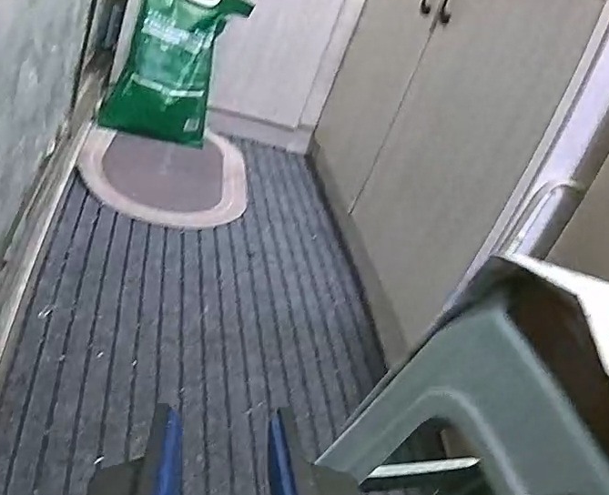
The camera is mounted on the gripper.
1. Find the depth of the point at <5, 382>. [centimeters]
around 60.8 centimeters
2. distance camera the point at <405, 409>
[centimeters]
around 35.4 centimeters
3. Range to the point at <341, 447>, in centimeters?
around 40.2 centimeters
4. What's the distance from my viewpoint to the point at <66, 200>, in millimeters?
around 981 millimeters
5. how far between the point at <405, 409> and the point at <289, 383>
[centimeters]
around 48.1 centimeters
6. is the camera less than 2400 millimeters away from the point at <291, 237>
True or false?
true
